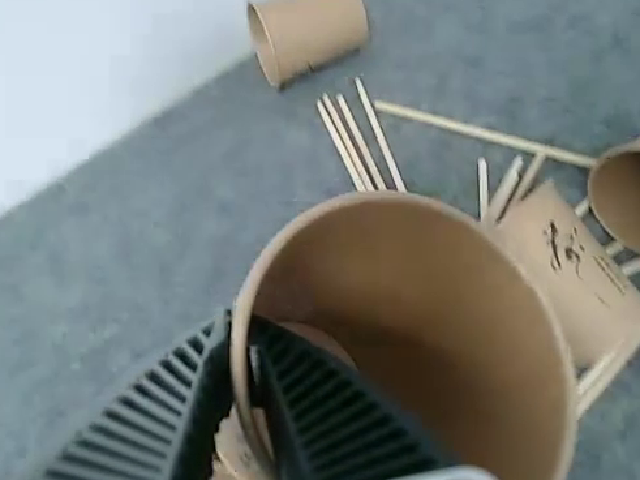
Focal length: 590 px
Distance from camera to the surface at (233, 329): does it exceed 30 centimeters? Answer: No
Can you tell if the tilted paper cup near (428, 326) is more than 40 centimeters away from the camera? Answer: No
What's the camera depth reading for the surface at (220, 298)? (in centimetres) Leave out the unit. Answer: 40.9
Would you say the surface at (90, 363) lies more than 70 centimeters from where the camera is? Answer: No
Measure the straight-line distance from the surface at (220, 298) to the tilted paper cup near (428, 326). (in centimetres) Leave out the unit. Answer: 26.1
